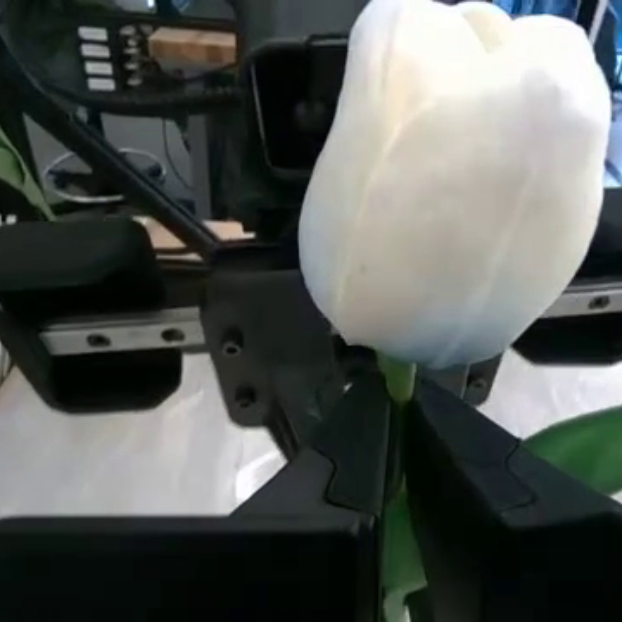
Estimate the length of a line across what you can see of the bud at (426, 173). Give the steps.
Real size ≈ 4.4 cm
Edges: (326, 145), (597, 222)
Size in pixels = √((597 - 326)² + (222 - 145)²) = 282 px
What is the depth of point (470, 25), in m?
0.089
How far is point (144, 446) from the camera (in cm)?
44.1
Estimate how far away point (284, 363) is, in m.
0.139
